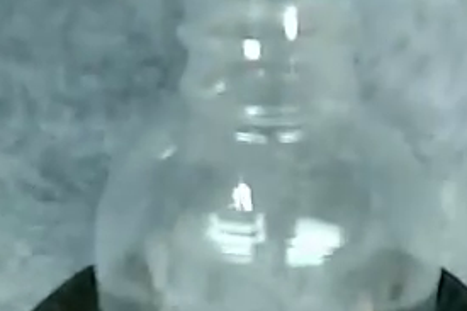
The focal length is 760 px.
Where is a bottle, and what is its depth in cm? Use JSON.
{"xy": [275, 150], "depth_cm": 10.2}
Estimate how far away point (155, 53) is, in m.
0.104
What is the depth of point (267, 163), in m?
0.103
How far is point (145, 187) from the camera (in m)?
0.107
